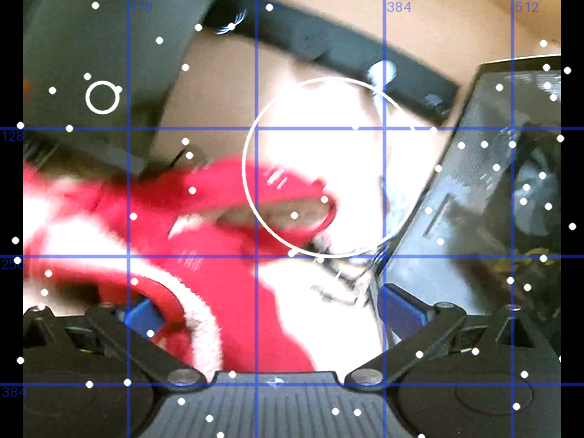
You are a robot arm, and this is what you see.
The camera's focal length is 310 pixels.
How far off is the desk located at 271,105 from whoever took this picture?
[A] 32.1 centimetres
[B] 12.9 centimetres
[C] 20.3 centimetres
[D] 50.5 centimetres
D

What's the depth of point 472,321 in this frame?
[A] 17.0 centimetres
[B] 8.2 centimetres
B

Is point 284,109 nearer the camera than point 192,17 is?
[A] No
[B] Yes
A

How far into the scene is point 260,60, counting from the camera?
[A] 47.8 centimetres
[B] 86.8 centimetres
A

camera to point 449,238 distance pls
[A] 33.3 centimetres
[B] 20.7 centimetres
A

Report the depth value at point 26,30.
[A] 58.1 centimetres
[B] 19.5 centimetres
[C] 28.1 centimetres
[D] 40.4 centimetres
C

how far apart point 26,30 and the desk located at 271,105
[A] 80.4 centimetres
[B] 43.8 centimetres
B

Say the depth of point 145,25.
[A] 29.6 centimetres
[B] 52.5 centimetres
A

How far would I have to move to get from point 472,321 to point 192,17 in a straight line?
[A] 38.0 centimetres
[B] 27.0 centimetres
A

